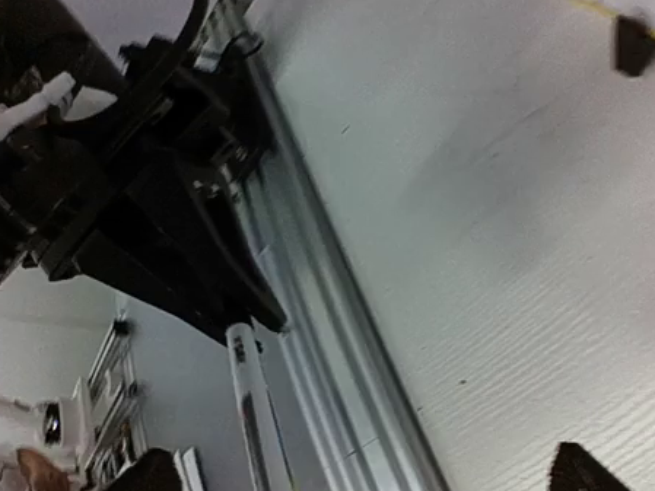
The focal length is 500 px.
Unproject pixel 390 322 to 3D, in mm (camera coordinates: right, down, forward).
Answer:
(44, 55, 353)

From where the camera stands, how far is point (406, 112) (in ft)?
1.194

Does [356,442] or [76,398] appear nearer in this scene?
[356,442]

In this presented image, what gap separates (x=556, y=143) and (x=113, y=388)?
2.681ft

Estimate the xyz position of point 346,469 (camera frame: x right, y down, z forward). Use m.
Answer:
(0.012, 0.168, 0.351)

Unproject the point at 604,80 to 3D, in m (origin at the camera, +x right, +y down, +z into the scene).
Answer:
(0.153, -0.091, 0.239)

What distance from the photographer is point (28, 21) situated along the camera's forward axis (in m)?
0.178

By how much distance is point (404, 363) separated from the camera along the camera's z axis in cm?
33.7

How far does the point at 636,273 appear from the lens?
218mm

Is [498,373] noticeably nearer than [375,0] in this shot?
Yes

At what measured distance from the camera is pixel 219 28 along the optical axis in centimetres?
64.1

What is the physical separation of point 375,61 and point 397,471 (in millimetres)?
319

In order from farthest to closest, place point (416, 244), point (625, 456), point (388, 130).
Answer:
point (388, 130) > point (416, 244) > point (625, 456)

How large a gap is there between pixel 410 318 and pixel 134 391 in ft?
1.995

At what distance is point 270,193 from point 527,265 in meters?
0.277

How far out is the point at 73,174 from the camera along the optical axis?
112mm

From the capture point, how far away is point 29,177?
0.097m

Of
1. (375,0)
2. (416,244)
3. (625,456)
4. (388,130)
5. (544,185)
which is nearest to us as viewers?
(625,456)

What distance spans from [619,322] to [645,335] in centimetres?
1.6

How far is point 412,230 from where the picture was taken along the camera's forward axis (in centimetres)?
34.6

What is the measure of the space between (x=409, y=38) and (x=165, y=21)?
16.66 inches

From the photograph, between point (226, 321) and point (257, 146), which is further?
point (257, 146)

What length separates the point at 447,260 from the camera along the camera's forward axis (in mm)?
319
